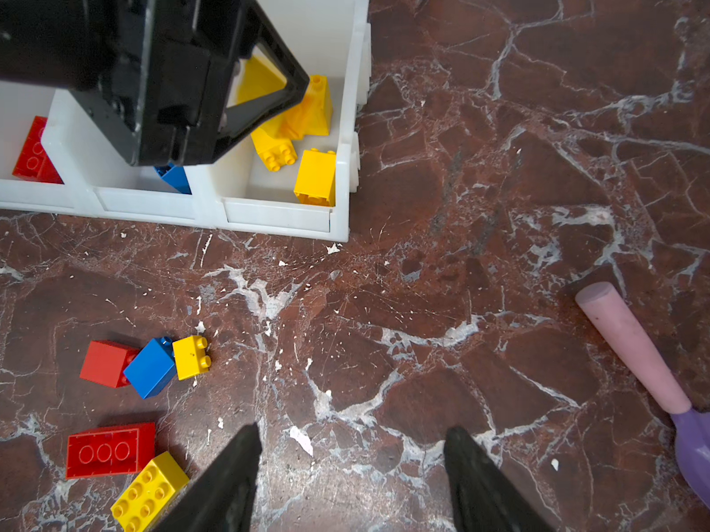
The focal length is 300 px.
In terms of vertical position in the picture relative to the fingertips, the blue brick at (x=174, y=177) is further up.
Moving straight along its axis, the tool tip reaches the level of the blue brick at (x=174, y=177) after 22 cm.
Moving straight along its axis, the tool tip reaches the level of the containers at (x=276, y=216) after 18 cm.
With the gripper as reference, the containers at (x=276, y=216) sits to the left.
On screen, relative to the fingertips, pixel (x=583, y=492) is lower.
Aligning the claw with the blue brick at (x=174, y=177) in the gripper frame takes 15 cm left and 3 cm up.
